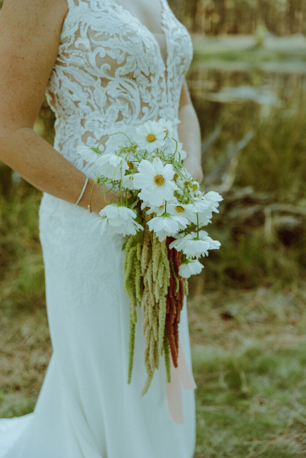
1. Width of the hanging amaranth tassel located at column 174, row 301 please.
3.7 centimetres
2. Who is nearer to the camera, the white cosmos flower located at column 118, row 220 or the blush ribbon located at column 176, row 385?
The white cosmos flower
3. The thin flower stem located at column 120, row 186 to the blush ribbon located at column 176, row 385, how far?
60.8 centimetres
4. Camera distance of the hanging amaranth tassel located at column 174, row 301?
139.0 centimetres
